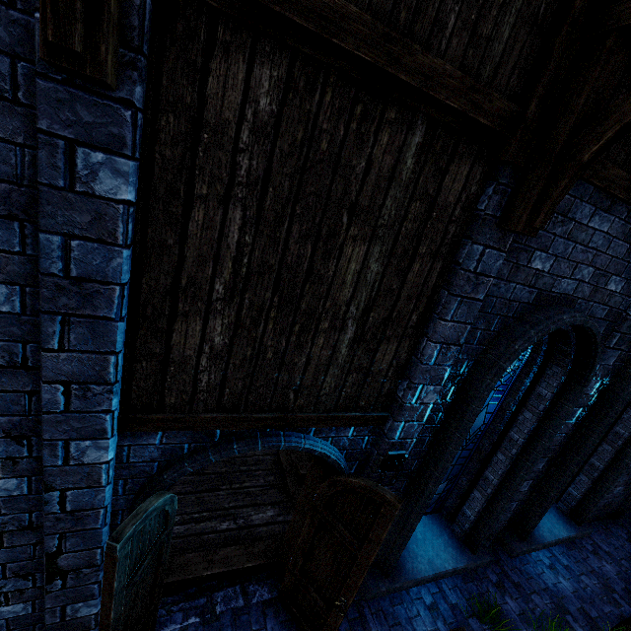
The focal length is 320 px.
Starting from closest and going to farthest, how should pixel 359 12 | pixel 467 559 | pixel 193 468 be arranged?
pixel 359 12
pixel 193 468
pixel 467 559

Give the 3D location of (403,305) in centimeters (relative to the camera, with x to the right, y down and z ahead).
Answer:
(82, -10, 292)

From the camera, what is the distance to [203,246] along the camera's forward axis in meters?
2.13

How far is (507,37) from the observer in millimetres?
2125

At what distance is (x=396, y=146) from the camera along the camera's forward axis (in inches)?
90.1

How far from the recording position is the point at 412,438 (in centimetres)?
358

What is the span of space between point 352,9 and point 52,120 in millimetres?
1681

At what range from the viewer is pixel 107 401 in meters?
2.21

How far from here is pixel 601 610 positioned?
5.46 m

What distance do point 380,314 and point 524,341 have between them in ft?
5.29

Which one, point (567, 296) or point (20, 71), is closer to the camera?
point (20, 71)

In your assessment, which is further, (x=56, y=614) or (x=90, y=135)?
(x=56, y=614)

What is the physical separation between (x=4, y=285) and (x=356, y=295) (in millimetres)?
2309

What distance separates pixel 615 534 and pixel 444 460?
23.9ft

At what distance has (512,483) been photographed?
15.2 feet

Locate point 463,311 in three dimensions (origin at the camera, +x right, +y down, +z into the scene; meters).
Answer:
(1.42, -0.04, 3.01)

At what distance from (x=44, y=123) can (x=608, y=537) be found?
11361 millimetres

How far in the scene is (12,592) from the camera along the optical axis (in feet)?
8.86

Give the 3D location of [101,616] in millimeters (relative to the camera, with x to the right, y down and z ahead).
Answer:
(-1597, 2243, 2350)

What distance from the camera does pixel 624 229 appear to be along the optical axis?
3.41m

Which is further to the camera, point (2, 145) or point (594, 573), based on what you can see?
point (594, 573)

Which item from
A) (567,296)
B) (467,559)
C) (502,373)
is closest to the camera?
(502,373)

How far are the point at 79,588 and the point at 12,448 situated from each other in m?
1.67
